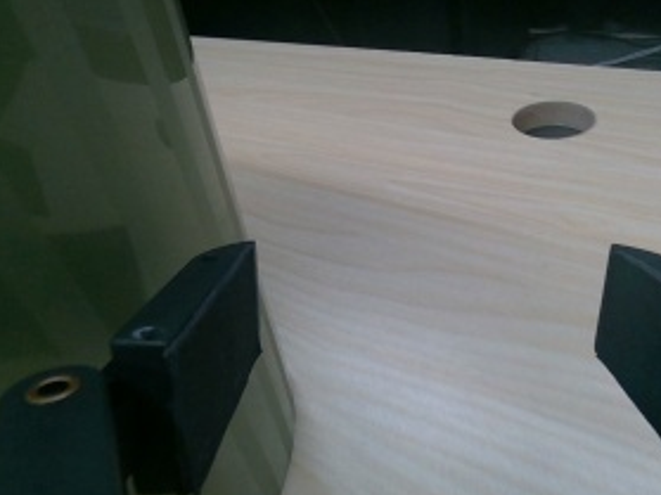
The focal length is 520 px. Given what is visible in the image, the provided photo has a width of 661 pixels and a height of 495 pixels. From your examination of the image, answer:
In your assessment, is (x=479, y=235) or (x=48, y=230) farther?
(x=479, y=235)

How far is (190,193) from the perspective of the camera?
0.325 ft

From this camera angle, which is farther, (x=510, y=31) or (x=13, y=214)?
(x=510, y=31)

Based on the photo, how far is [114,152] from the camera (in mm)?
97

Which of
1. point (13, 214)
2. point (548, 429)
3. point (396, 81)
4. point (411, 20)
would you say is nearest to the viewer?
point (13, 214)

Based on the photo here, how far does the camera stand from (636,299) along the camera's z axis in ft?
0.28

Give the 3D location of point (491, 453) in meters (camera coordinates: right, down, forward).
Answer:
(0.052, 0.066, 0.161)

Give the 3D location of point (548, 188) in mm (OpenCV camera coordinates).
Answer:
(112, -30, 255)

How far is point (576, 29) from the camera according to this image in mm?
2046

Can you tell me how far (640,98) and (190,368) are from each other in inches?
13.16

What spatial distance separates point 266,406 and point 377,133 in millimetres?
224

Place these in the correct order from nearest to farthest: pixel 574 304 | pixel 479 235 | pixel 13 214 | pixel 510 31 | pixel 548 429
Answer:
pixel 13 214, pixel 548 429, pixel 574 304, pixel 479 235, pixel 510 31

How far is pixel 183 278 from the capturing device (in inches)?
3.35

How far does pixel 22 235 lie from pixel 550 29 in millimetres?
2429

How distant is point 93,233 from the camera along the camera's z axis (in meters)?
0.08

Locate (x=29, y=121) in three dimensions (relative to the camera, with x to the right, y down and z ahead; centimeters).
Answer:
(-3.9, -1.6, 7.0)

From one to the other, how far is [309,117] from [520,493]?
0.29m

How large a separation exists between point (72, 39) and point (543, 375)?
168mm

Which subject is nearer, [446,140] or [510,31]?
[446,140]

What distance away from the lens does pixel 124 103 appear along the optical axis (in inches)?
3.90

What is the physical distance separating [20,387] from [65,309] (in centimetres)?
1.6

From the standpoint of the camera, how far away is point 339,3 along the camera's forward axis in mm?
1551

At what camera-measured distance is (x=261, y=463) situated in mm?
152
